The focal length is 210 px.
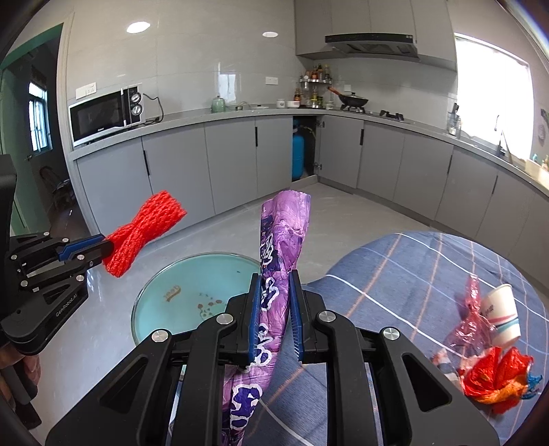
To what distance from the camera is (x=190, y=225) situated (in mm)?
1376

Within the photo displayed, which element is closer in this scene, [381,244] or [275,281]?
[275,281]

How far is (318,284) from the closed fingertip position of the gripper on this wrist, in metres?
0.167

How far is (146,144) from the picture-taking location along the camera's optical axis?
3.098 ft

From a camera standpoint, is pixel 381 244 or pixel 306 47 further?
pixel 306 47

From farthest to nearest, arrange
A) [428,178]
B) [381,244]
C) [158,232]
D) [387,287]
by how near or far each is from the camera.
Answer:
[428,178] > [381,244] > [387,287] > [158,232]

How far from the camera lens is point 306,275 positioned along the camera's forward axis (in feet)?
3.680

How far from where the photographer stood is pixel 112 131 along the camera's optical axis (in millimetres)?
853

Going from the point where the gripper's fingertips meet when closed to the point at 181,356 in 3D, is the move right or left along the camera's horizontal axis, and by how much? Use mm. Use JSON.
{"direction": "left", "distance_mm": 33}

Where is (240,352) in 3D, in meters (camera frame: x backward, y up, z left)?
(-0.061, -0.042, 0.011)

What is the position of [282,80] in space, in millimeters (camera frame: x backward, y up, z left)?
(-1979, 1625, -119)

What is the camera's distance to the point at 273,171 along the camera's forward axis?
5.561ft

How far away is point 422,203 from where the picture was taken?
1440mm

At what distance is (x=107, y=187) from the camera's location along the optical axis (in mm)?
876

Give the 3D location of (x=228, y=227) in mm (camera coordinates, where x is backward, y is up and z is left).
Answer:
(-1508, -15, 309)

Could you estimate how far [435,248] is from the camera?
1.037ft

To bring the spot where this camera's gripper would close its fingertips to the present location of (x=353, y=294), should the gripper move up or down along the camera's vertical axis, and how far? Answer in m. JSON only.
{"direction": "down", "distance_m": 0.053}

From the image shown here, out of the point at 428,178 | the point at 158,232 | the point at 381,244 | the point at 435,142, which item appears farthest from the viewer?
the point at 428,178

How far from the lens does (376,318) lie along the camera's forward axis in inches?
8.57

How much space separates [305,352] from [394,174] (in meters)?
1.881

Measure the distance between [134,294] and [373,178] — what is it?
6.609 feet

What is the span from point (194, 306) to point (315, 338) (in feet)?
1.231

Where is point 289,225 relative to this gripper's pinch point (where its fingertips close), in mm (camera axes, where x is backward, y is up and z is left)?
(-12, 36, -11)

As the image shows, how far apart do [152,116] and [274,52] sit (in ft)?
4.764

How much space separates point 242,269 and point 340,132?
72.65 inches

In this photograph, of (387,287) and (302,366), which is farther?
(387,287)

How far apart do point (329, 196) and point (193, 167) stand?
1.259 m
